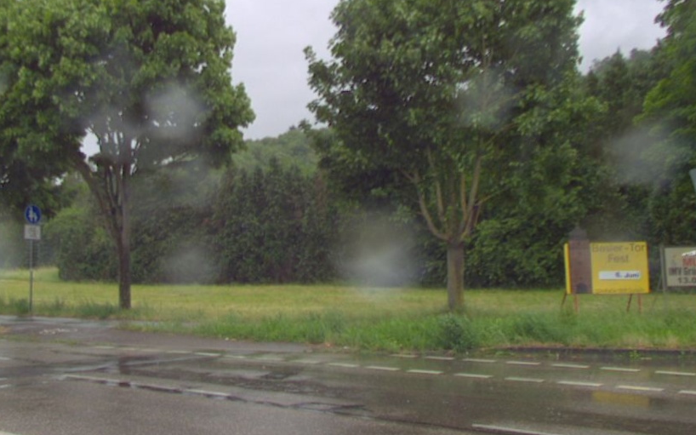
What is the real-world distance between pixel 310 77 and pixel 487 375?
30.1ft

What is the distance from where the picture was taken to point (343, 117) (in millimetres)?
21745

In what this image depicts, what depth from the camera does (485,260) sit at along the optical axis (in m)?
46.3

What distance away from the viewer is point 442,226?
21176mm

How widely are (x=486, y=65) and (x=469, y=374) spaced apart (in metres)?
8.19

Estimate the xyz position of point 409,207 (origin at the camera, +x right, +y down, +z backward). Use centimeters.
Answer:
(144, -22, -2153)

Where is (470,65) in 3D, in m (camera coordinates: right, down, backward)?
(2.90, -3.63, -21.96)

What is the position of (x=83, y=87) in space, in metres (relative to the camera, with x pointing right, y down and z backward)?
(-6.49, -3.16, -20.33)

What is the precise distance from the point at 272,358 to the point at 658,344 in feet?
22.3

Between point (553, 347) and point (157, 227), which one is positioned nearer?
point (553, 347)

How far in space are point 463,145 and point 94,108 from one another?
9034mm

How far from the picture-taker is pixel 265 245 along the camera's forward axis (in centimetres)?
5822

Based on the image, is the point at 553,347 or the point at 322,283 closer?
the point at 553,347

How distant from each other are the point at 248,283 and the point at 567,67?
129 feet

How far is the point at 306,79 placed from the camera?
21671 millimetres

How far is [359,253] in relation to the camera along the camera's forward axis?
5394 cm

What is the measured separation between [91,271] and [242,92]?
49061 mm

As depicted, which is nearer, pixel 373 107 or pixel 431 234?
pixel 373 107

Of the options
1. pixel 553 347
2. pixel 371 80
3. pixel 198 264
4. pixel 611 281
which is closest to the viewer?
pixel 553 347

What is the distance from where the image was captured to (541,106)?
20912 mm

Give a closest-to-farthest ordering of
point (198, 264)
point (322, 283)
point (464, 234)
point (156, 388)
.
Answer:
point (156, 388)
point (464, 234)
point (322, 283)
point (198, 264)

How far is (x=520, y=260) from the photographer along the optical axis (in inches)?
1785

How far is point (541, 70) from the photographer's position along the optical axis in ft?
70.9
